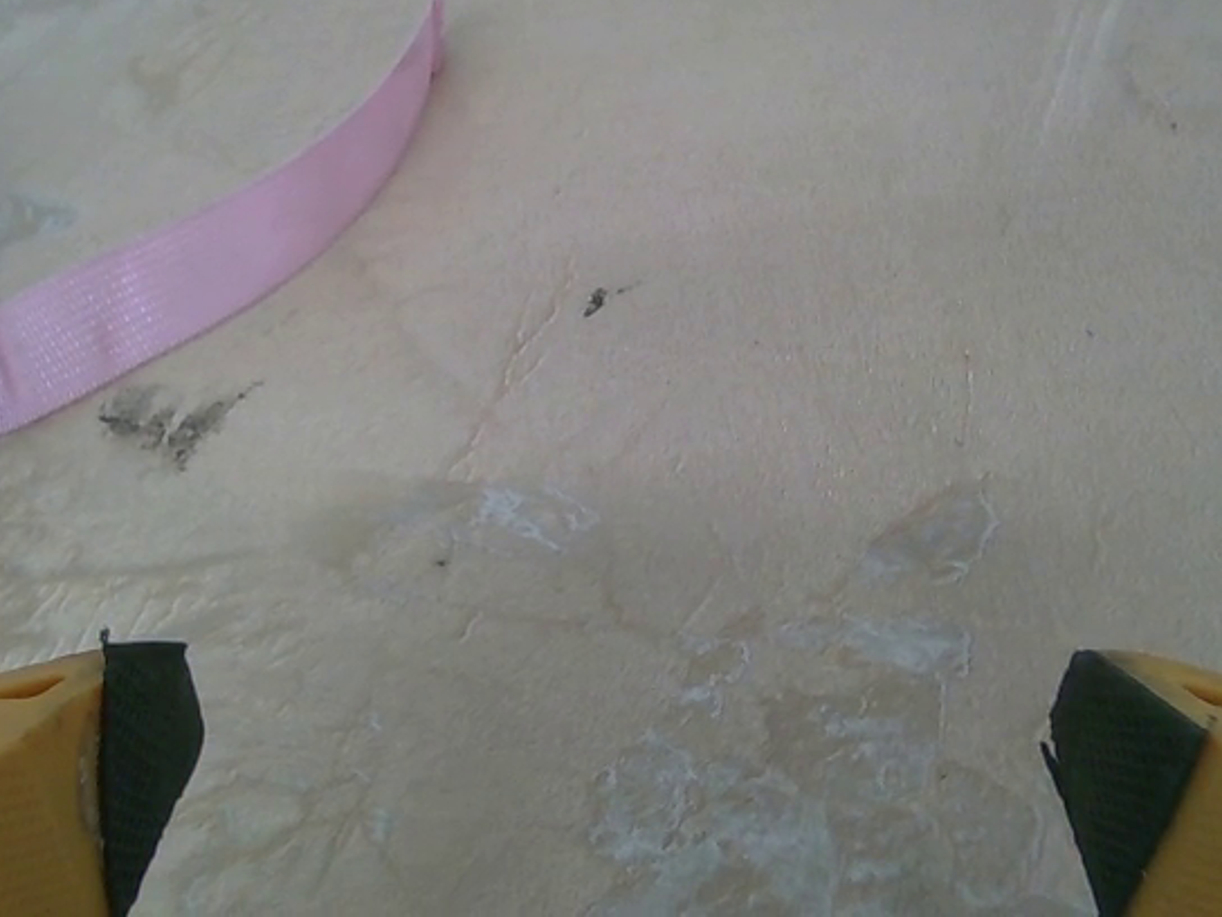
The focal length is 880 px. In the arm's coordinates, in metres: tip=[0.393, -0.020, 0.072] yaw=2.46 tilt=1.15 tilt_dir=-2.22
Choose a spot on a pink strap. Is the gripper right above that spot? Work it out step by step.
Pink strap: pixel (189, 268)
Going straight down, the gripper lands at: (659, 832)
Gap right in the picture ≈ -0.106 m
Gap up in the picture ≈ 0.118 m
Picture right, in the arm's axes = (cos(yaw), sin(yaw)) = (cos(2.46), sin(2.46)) = (-0.777, 0.630)
Picture up, in the arm's axes = (-sin(yaw), cos(yaw)) = (-0.630, -0.777)
Move = gap right × picture right + gap up × picture up = -0.106 × (-0.777, 0.630) + 0.118 × (-0.630, -0.777) = (0.008, -0.158) m
New position = tip + move = (0.393, -0.020) + (0.008, -0.158) = (0.401, -0.178) m
Distance to move = √(0.008² + (-0.158)²) = 0.158 m
Lined up (within 0.02 m)? 0.158 ≥ 0.02, so no
